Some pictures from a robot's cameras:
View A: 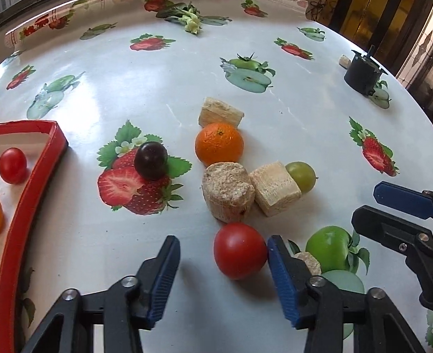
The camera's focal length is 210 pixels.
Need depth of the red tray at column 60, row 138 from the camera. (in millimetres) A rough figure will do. 144 millimetres.
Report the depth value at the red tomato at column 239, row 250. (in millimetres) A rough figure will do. 109 millimetres.
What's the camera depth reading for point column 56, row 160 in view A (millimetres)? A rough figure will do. 143 millimetres.
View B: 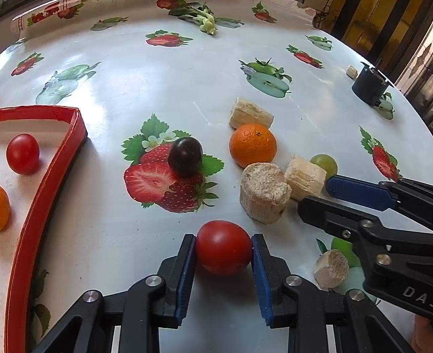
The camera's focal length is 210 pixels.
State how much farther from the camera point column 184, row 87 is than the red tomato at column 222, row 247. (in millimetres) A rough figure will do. 115 millimetres.
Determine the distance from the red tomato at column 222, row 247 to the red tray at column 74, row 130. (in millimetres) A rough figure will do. 129 millimetres.
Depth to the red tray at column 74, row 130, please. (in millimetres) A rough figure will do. 128 millimetres.
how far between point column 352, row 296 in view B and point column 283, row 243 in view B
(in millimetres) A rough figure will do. 79 millimetres.
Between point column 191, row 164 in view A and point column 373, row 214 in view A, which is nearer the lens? Point column 373, row 214 in view A.
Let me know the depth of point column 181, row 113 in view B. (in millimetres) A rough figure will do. 191 millimetres.
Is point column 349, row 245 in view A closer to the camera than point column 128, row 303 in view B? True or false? False.
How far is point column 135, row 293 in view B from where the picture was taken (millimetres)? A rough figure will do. 67 millimetres.
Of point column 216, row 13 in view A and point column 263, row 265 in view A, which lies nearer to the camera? Point column 263, row 265 in view A.
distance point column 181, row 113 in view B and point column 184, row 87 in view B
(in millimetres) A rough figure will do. 45 millimetres.
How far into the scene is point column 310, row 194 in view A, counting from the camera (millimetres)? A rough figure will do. 165 millimetres.
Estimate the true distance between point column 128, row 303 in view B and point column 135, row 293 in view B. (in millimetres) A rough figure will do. 6 millimetres.
